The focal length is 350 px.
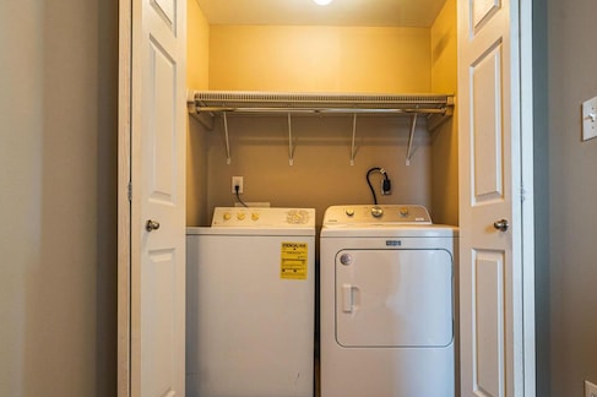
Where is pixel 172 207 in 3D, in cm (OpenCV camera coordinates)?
(-50, 4, 146)

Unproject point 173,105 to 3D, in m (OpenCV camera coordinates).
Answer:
(-0.51, -0.37, 1.52)

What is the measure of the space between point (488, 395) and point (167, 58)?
1.79 meters

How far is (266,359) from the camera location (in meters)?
1.65

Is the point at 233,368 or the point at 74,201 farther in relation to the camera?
the point at 233,368

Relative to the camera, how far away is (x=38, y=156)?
40.3 inches

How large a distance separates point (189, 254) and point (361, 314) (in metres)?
0.87

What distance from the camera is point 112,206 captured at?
4.40 feet

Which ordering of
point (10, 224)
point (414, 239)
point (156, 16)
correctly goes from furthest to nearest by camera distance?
1. point (414, 239)
2. point (156, 16)
3. point (10, 224)

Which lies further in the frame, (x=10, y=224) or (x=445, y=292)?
(x=445, y=292)

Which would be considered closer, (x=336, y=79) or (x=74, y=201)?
(x=74, y=201)

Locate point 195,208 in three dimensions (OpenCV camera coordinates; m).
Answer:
(-0.60, 0.07, 2.14)

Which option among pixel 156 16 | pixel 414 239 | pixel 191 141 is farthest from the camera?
pixel 191 141

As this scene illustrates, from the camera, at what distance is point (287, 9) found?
91.1 inches

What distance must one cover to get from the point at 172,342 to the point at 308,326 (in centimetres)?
60

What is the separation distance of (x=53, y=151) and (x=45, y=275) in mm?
350

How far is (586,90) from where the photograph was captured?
101 cm

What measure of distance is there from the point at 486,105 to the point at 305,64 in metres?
1.45

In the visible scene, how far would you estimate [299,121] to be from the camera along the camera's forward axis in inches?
95.0

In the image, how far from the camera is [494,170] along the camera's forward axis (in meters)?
1.22

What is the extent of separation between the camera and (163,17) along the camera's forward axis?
56.3 inches

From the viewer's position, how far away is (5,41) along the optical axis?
94 cm

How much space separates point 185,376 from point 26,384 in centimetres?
81
